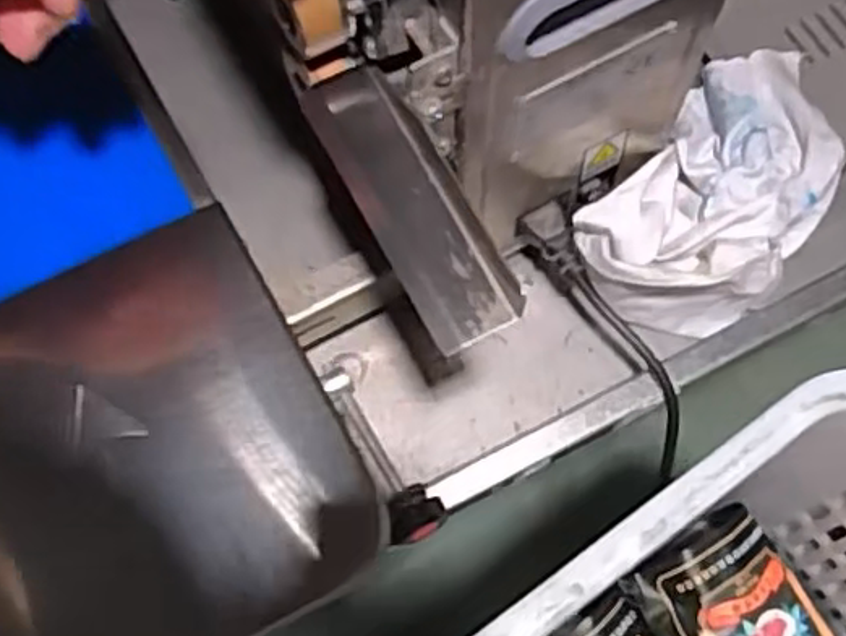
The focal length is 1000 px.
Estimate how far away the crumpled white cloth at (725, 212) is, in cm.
55.6
